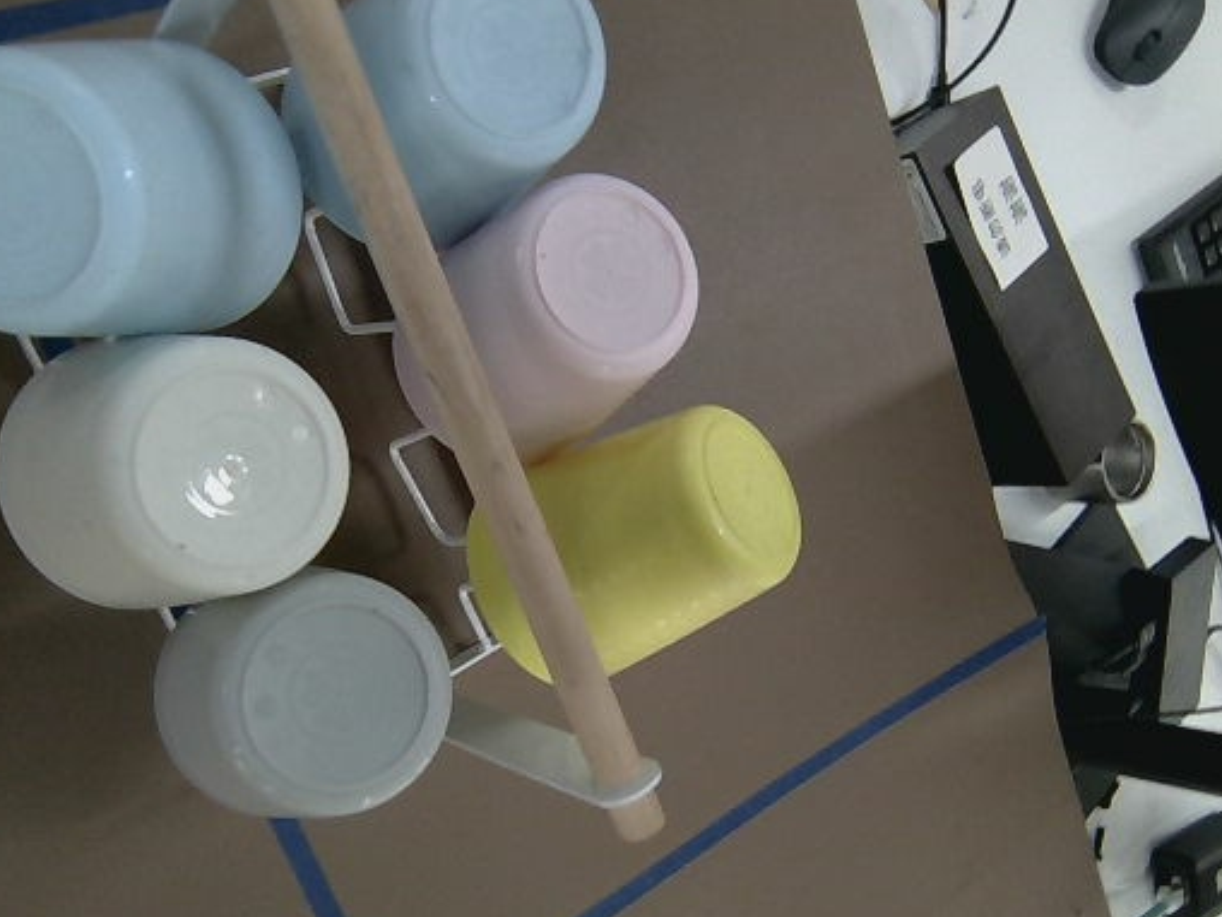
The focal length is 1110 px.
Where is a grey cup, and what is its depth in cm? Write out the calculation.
Location: (299, 696)
Opposite edges: (167, 748), (447, 653)
Span in the image = sqrt((447 - 167)^2 + (748 - 653)^2) = 296 px
Physical span: about 7.4 cm
Distance = focal length * physical span / span in the image = 1110 * 7.4 / 296 = 27.8 cm
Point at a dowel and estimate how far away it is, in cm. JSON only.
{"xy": [463, 415], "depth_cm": 25.8}
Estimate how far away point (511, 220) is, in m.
0.29
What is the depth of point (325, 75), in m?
0.24
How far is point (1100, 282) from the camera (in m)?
0.78
